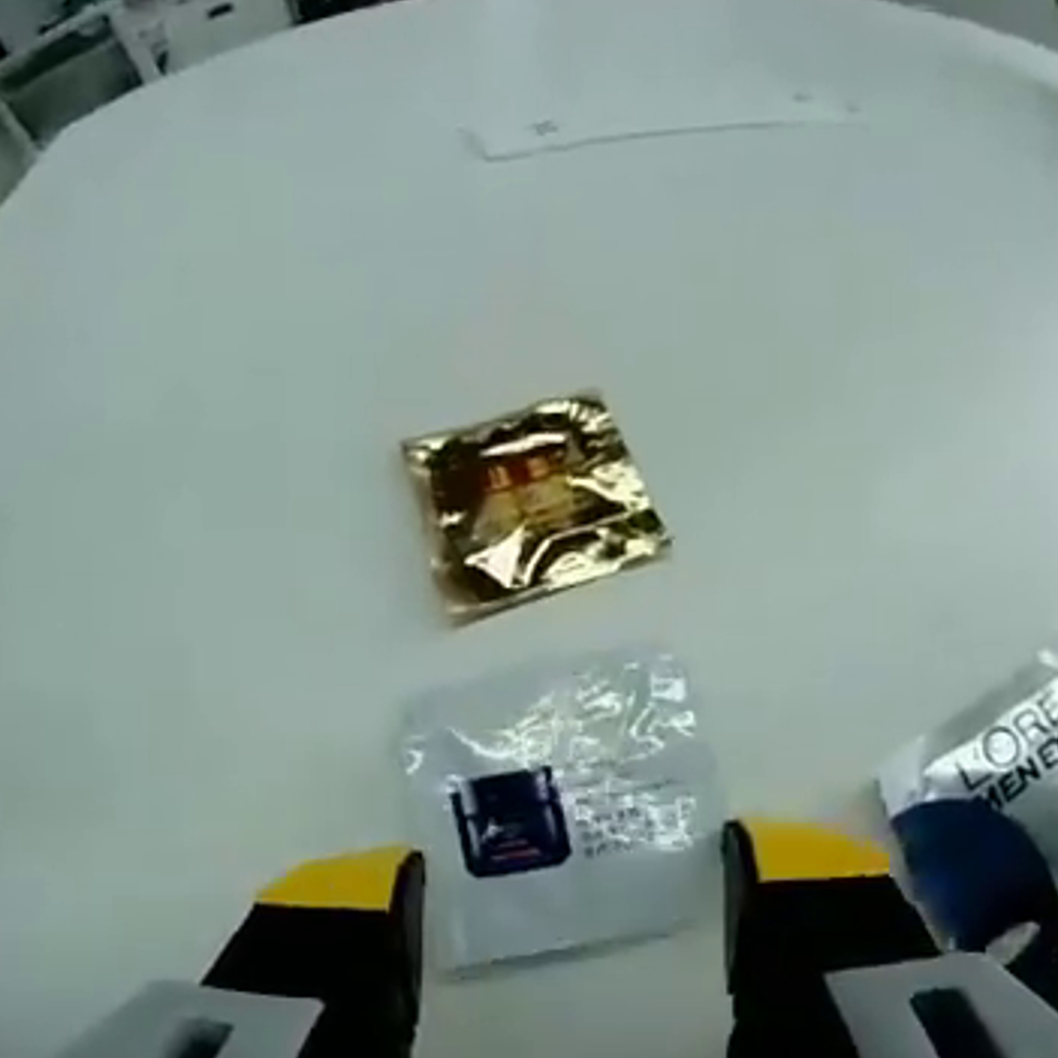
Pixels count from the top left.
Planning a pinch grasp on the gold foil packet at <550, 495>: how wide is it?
60 mm.
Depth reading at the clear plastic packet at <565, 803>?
139 mm.
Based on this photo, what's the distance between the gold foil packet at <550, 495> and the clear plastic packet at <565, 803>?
84 mm.
